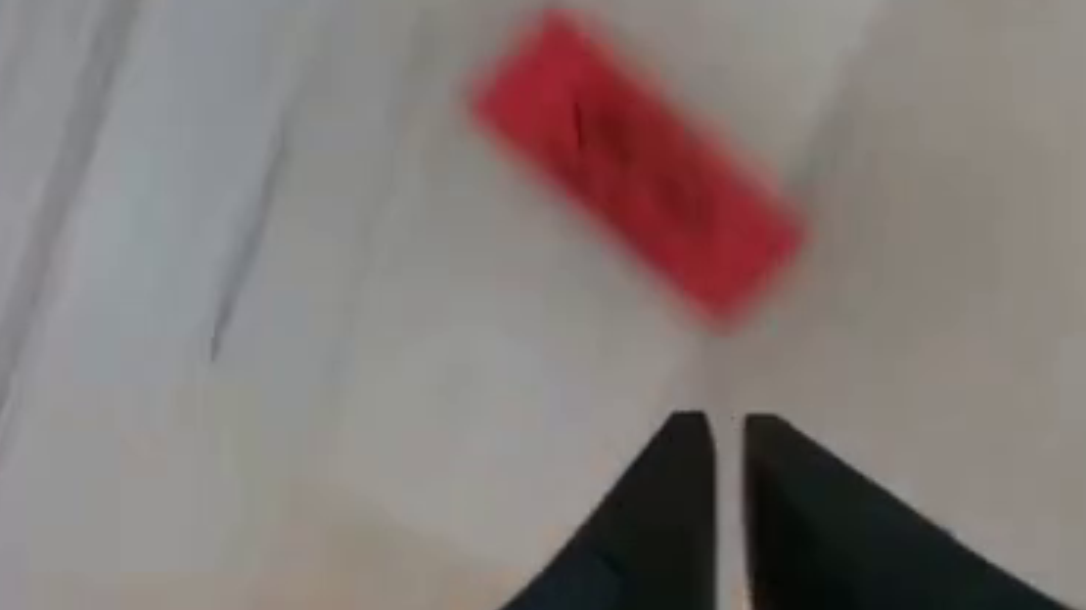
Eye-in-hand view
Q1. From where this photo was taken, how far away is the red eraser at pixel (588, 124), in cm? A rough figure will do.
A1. Approximately 13 centimeters.

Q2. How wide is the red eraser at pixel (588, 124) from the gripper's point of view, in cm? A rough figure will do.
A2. Approximately 2 centimeters.

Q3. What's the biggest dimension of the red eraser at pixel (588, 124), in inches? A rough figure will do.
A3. Approximately 2 inches.

